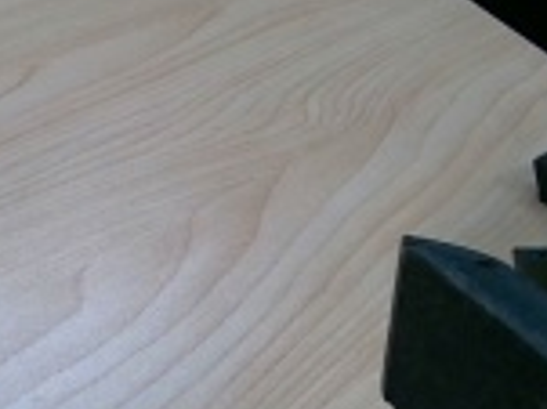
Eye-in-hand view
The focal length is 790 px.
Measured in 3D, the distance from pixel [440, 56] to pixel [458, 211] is 117 mm.
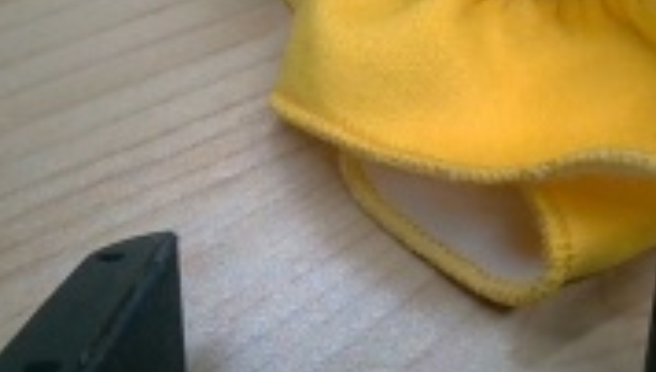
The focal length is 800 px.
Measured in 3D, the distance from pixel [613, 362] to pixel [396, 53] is 52 mm.
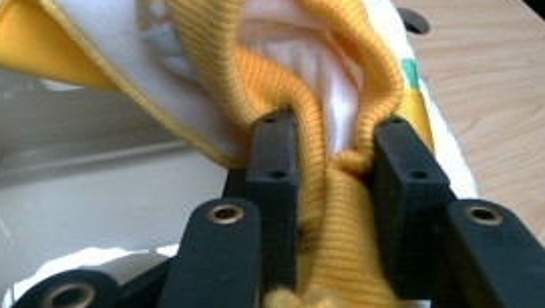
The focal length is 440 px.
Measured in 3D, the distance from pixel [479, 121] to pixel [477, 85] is 58 mm.
